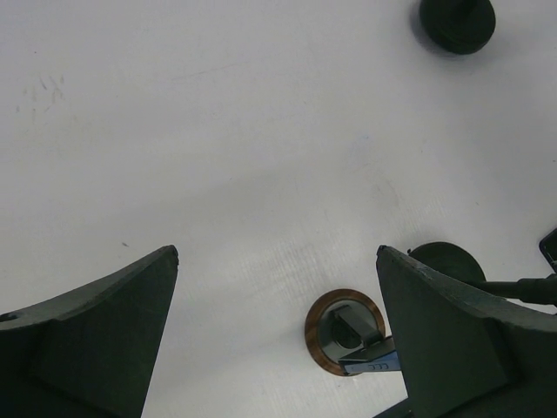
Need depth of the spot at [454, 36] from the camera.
46 cm from the camera.

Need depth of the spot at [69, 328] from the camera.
7 cm from the camera.

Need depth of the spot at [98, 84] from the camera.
39 cm from the camera.

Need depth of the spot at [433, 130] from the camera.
46 cm from the camera.

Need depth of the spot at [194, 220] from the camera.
38 cm from the camera.

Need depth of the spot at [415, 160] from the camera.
45 cm from the camera.

